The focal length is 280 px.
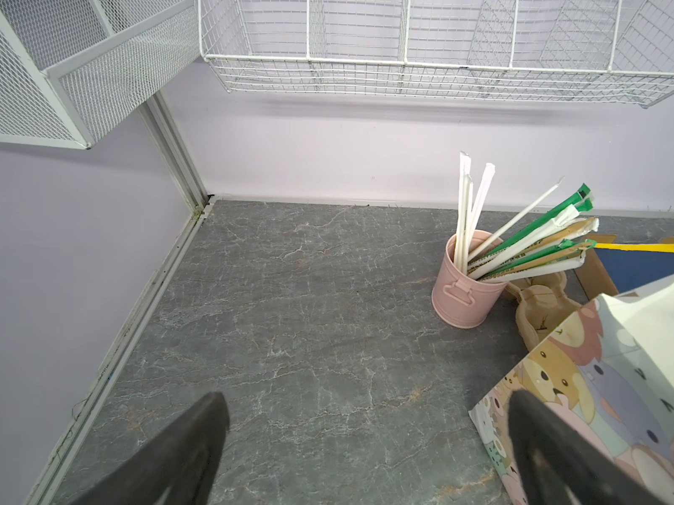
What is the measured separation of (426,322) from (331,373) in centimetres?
16.4

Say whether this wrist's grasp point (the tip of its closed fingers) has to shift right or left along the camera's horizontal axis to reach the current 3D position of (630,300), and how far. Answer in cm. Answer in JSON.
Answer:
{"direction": "right", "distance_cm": 17.2}

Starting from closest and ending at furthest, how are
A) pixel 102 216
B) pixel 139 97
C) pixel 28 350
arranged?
pixel 139 97 → pixel 28 350 → pixel 102 216

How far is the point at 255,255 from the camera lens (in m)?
0.555

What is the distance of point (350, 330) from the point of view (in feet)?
1.466

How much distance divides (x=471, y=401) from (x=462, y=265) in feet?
0.569

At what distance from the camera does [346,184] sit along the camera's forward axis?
0.633m

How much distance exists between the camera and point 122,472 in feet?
0.220

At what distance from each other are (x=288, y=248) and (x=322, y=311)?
151 millimetres

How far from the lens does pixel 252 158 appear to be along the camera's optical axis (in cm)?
61.7

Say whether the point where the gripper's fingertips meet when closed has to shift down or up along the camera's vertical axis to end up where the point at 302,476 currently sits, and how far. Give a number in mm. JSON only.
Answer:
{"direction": "down", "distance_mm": 196}

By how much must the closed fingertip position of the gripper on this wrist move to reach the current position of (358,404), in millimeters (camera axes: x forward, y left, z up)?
(287, -23, -141)

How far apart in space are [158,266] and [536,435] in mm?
659

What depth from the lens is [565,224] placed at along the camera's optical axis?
0.297 m

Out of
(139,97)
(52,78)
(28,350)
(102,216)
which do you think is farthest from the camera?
(102,216)

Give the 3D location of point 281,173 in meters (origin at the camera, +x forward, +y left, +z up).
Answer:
(0.633, 0.119, 0.163)

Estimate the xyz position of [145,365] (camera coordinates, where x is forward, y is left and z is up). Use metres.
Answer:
(0.439, 0.273, -0.153)

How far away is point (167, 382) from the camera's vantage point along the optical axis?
1.382ft

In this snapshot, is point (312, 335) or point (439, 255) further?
point (439, 255)

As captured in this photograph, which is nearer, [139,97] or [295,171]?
[139,97]

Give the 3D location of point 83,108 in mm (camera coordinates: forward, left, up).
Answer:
(258, 213, 114)

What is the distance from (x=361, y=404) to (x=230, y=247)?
363 millimetres

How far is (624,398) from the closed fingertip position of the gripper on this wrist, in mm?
183

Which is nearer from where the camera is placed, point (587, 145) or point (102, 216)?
point (102, 216)

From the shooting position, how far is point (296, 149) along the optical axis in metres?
0.590

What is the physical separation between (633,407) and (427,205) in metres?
0.513

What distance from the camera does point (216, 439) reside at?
9.5 centimetres
